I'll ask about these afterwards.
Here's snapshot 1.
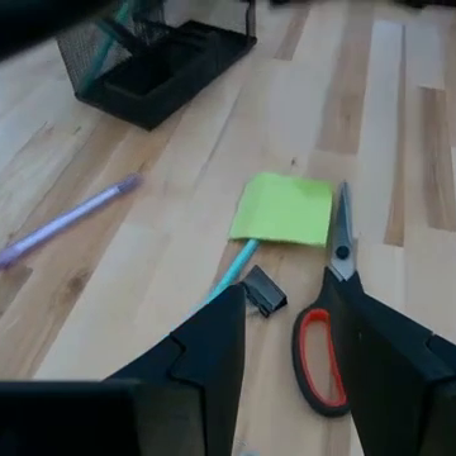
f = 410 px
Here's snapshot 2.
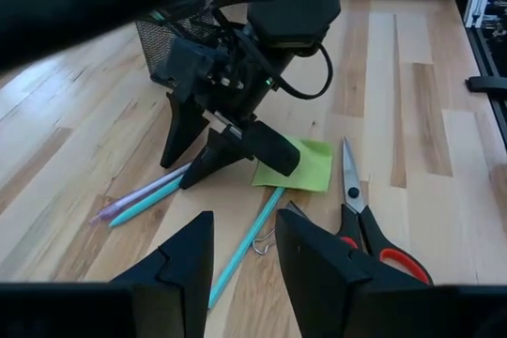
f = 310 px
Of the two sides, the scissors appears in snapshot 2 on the right.
